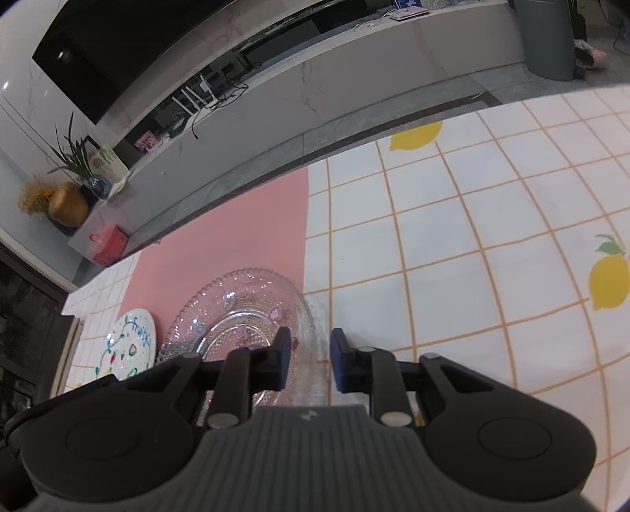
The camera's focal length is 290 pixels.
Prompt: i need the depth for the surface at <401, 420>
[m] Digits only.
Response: 0.056

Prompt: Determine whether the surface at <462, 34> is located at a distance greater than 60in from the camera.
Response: no

